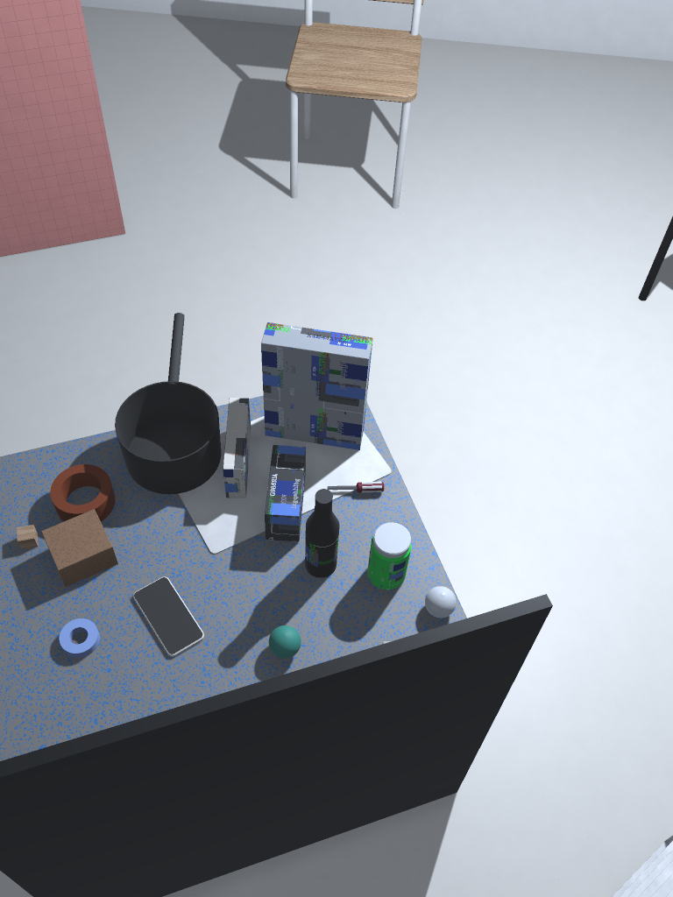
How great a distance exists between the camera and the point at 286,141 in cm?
349.4

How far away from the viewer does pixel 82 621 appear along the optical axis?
155.8 cm

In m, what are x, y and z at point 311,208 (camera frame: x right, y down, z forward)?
(-0.092, -0.889, 3.252)

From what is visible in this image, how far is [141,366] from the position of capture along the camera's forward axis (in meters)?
2.75

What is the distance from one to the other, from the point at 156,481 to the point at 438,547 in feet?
3.14

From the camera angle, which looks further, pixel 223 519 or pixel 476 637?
pixel 223 519

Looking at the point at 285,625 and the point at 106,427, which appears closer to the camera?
the point at 285,625

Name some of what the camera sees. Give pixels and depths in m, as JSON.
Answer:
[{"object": "cube", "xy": [27, 537], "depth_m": 1.643}, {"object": "box", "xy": [237, 448], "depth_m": 1.696}]

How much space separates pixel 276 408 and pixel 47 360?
1280mm

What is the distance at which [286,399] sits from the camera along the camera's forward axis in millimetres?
1734

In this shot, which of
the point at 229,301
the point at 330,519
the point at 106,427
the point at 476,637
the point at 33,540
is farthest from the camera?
the point at 229,301

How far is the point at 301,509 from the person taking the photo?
5.623 ft

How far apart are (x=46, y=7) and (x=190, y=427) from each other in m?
1.42

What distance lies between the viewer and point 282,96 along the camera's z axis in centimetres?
368.1

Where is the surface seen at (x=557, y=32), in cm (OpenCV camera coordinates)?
(98.6, -185.3, 392.2)

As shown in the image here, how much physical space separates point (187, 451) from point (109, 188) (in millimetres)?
1523

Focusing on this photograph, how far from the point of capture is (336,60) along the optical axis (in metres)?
3.01

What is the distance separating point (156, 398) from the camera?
1796 mm
